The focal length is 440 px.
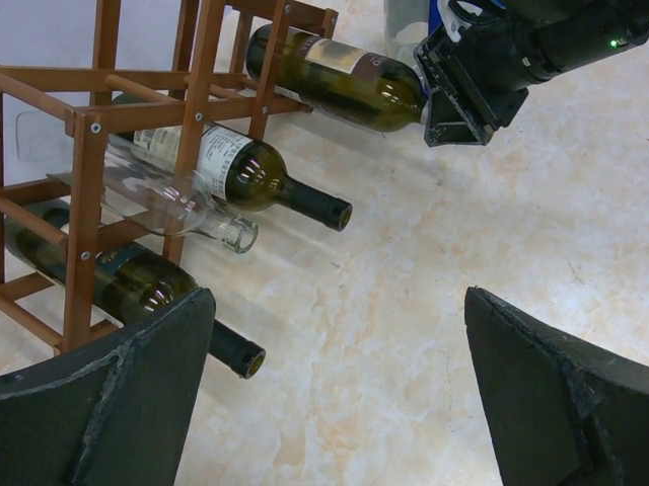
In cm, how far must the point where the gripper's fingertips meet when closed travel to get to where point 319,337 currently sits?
31.2

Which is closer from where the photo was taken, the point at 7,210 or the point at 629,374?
the point at 629,374

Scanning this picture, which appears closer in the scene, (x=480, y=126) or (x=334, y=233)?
(x=480, y=126)

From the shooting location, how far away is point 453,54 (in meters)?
0.333

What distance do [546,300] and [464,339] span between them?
92 mm

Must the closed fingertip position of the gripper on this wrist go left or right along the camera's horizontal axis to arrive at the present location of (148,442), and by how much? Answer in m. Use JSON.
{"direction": "left", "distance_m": 0.044}

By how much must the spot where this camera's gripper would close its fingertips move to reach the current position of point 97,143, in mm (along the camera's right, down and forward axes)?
(-168, -92, 171)

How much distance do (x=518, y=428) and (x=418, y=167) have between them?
44.4 cm

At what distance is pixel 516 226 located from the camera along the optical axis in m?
0.469

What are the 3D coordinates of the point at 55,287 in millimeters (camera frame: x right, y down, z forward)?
(-318, 52, 523)

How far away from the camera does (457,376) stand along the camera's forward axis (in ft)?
1.359

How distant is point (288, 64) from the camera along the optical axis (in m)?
0.483

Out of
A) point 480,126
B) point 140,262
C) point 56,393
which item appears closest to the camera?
point 56,393

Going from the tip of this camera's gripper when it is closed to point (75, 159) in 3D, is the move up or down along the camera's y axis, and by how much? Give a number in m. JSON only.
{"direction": "up", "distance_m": 0.080}

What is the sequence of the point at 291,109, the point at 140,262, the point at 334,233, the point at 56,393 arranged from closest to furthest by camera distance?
the point at 56,393, the point at 140,262, the point at 334,233, the point at 291,109

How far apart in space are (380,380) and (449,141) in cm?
24.2

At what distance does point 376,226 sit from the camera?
0.496 meters

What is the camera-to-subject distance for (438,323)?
438 millimetres

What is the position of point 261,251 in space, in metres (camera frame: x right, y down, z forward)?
(-0.072, 0.010, 0.505)

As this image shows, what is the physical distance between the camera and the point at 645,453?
61 mm

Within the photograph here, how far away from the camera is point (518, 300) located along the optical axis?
1.429 ft

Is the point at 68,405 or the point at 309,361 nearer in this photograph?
the point at 68,405

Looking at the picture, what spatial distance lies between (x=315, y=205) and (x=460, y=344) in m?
0.197

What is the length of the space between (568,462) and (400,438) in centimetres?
34.7

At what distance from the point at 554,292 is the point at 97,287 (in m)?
0.434

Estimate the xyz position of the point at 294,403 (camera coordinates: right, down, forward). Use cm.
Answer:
(-2.9, 15.7, 42.7)

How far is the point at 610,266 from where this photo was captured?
0.434 meters
